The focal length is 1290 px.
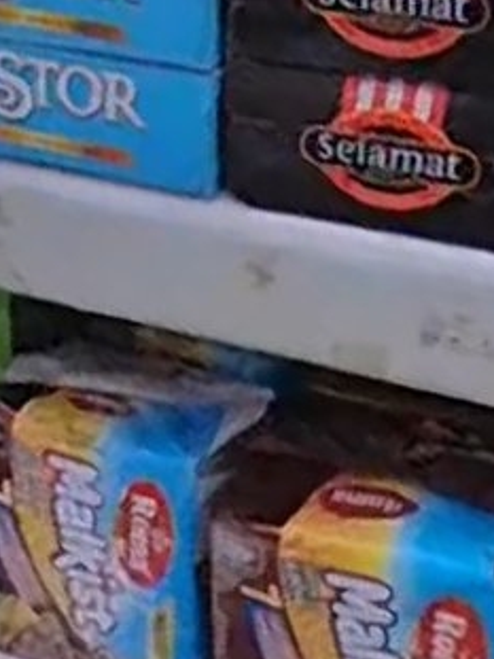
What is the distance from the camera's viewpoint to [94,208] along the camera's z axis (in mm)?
307

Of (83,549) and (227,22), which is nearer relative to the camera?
(227,22)

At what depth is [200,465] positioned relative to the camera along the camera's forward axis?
353mm

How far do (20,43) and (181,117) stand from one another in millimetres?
43

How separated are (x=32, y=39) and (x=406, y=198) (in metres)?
0.094

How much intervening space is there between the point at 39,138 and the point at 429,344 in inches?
4.24

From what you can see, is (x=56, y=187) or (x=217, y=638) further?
(x=217, y=638)

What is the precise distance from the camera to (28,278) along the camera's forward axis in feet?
1.037

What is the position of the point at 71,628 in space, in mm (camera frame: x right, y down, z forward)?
(-52, 88, 385)

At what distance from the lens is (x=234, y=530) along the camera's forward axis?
0.341 metres

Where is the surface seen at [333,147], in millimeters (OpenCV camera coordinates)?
(19, -40, 279)

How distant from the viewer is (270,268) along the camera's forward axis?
0.286m

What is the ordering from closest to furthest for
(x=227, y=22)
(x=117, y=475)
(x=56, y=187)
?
(x=227, y=22)
(x=56, y=187)
(x=117, y=475)

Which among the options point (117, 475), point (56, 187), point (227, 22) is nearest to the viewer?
point (227, 22)

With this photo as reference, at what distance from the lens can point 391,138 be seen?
0.275 meters

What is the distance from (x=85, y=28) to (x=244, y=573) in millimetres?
150

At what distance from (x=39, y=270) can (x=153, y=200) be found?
3.6cm

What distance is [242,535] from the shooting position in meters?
0.340

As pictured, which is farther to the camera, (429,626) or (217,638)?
(217,638)

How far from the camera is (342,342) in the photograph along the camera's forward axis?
0.941 feet

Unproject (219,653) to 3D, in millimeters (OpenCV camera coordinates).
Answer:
(-8, 90, 365)

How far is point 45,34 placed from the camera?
29.4cm

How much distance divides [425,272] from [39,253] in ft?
0.325
